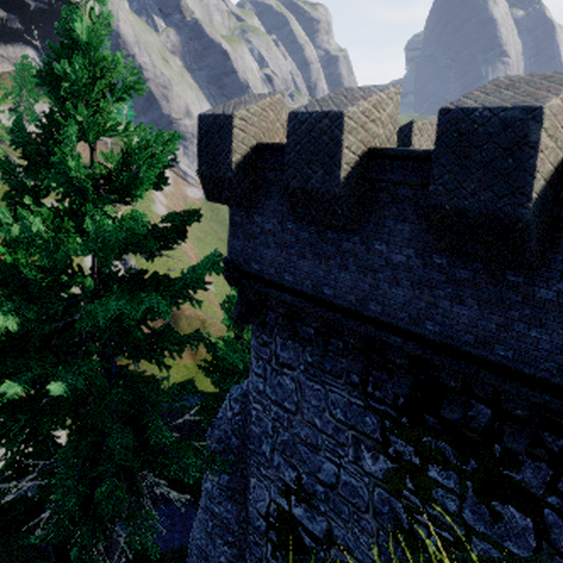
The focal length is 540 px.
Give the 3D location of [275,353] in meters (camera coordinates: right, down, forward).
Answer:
(-0.12, 1.52, 11.61)

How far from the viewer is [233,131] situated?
10.2 metres

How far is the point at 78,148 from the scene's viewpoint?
79232 millimetres

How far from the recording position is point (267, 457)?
1233 cm

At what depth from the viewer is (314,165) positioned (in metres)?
8.42

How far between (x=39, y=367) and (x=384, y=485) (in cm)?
630

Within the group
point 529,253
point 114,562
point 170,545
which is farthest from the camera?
point 170,545

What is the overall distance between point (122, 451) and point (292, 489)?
4.26m

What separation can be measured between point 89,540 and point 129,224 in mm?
5572

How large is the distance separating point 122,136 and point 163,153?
1088 millimetres

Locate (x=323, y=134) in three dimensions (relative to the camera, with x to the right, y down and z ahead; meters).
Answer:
(0.64, -2.25, 8.19)

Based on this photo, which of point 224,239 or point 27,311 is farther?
point 224,239

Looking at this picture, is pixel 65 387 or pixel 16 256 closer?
pixel 65 387

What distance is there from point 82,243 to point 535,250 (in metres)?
6.56

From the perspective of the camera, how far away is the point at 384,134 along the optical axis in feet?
27.5

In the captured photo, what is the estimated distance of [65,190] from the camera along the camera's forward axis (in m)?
9.40

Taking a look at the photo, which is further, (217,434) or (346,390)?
(217,434)

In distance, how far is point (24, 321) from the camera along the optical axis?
369 inches

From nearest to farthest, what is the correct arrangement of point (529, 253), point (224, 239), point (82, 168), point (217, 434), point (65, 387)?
point (529, 253) < point (65, 387) < point (82, 168) < point (217, 434) < point (224, 239)

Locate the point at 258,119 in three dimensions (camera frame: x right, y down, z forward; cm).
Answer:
(-44, -315, 1045)

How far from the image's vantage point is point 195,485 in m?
31.1

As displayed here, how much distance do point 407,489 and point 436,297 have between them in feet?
11.7

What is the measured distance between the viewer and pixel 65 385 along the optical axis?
865cm
